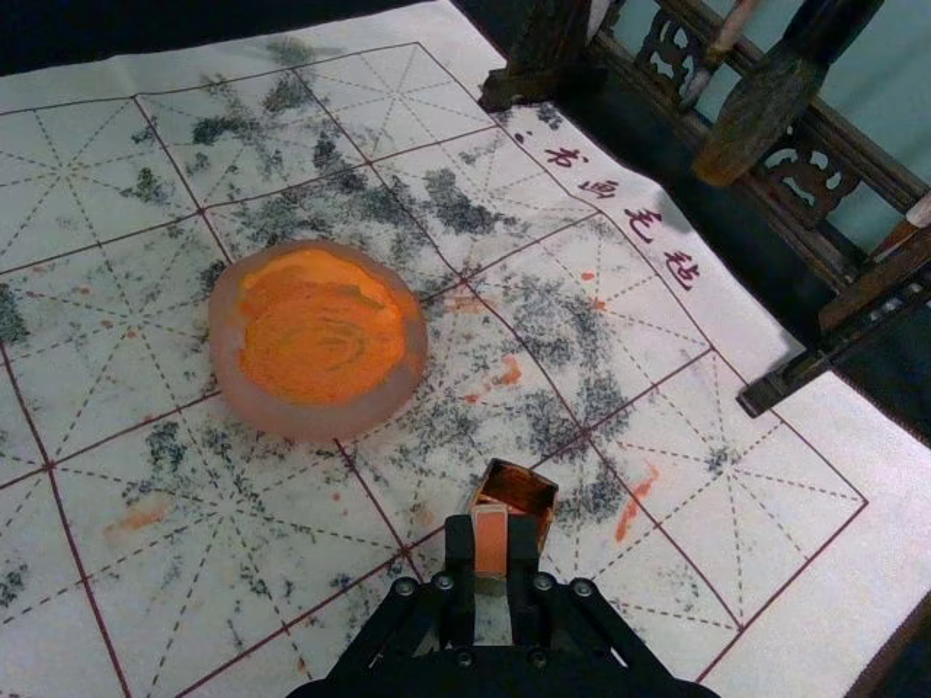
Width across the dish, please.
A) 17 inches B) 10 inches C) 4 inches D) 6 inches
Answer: C
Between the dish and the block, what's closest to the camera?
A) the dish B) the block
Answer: B
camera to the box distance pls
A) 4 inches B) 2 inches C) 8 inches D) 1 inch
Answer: C
